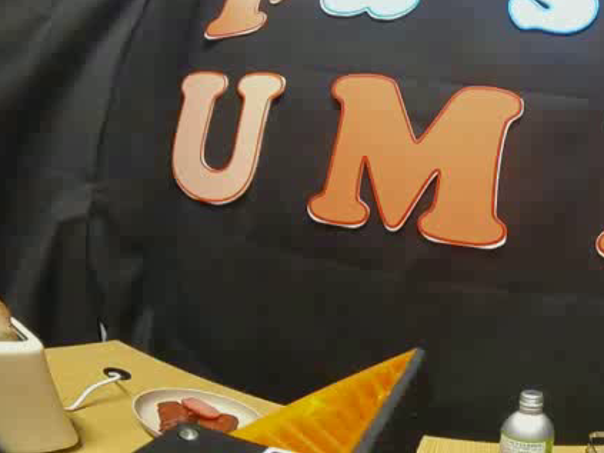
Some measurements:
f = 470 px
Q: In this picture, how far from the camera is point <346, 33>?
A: Around 90.3 cm
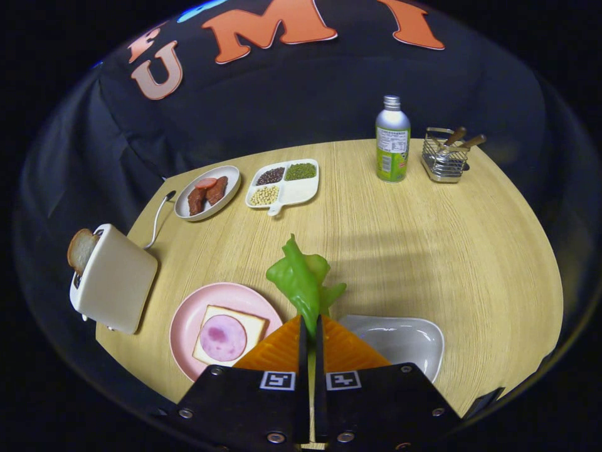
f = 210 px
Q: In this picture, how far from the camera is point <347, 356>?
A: Around 8.2 cm
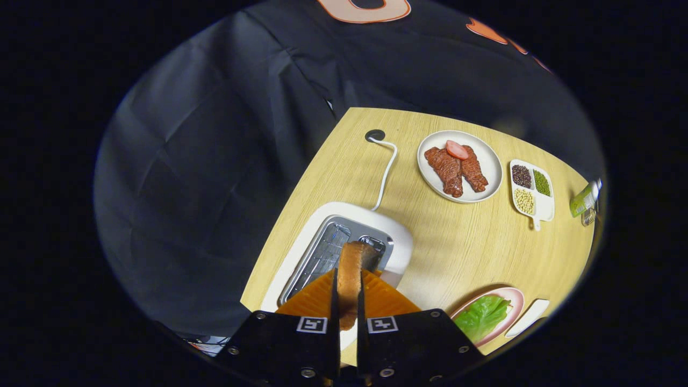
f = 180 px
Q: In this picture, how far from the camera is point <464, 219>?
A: Around 29.7 cm
